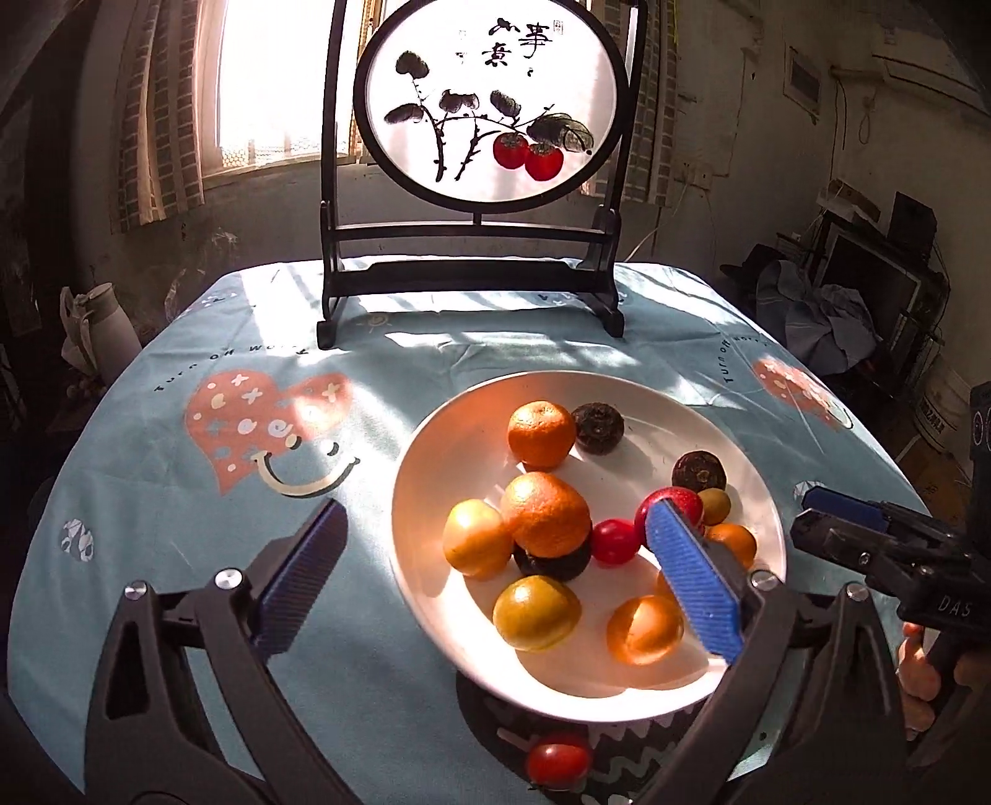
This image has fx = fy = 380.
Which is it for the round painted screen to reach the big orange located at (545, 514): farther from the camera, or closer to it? closer
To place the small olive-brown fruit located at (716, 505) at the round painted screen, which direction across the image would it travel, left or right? left
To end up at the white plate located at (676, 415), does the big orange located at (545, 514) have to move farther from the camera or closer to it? farther
